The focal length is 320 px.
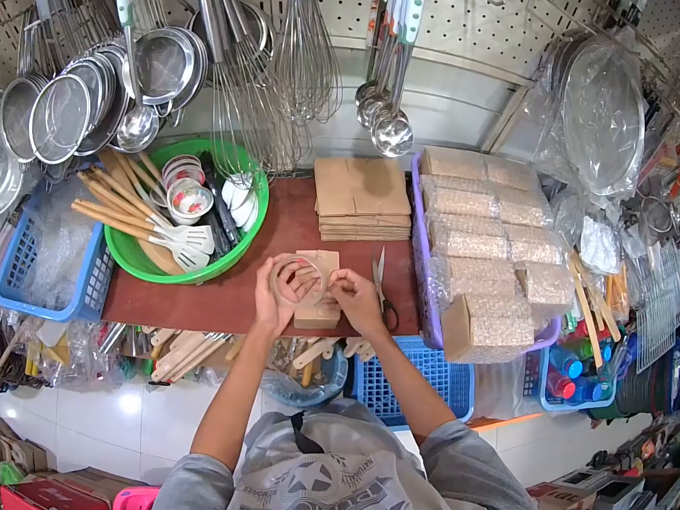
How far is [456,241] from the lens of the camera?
515 millimetres

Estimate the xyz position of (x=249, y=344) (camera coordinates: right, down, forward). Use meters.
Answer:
(-0.137, 0.139, 0.457)

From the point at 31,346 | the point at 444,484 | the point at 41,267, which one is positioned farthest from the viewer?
the point at 31,346

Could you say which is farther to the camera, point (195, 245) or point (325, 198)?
point (325, 198)

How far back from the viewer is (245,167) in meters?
0.625

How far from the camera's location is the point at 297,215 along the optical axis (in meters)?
0.752

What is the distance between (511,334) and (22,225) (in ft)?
3.481

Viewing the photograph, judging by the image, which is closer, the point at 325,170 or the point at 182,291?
the point at 182,291

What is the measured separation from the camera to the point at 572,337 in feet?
2.223

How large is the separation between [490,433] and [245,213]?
5.385ft

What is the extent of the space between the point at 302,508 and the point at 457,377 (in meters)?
0.947

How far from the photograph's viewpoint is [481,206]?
55.4cm

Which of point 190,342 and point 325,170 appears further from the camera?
point 190,342

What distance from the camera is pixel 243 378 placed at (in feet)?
1.386

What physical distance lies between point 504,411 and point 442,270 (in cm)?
78.5

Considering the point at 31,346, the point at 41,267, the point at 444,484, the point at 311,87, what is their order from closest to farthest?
the point at 444,484 < the point at 311,87 < the point at 41,267 < the point at 31,346

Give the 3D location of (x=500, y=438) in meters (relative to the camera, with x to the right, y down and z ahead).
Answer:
(0.855, 0.908, 1.239)

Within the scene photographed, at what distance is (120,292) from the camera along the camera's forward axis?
576mm

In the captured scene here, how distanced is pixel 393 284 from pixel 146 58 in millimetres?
621

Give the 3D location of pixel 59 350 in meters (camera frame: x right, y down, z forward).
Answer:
(-0.918, 0.327, 0.694)

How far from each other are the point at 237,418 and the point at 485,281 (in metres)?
0.443

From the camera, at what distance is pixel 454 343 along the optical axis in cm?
44.2

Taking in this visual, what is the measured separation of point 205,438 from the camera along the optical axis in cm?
35.0
